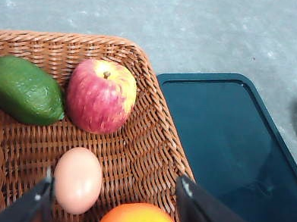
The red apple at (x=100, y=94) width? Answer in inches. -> 2.7
